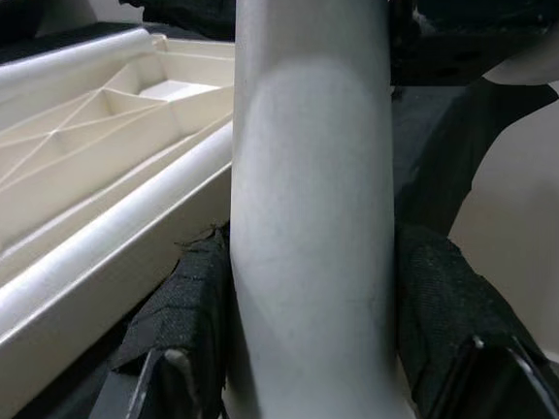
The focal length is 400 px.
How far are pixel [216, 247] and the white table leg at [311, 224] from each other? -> 23 millimetres.
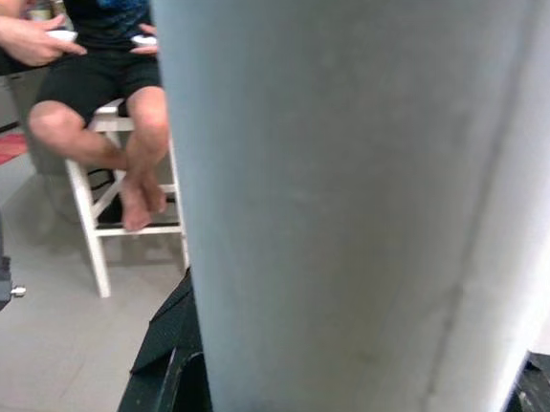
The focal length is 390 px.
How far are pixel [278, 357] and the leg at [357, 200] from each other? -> 26 millimetres.
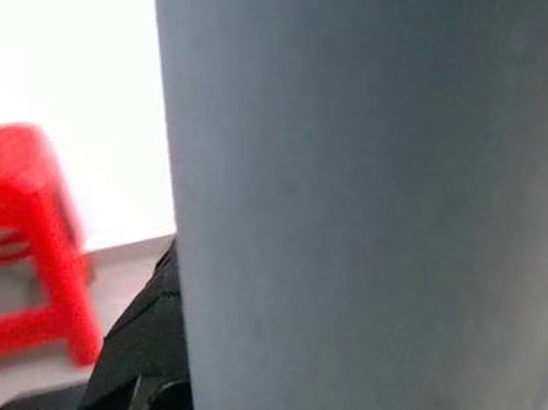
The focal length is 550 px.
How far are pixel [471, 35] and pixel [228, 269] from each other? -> 31 millimetres.
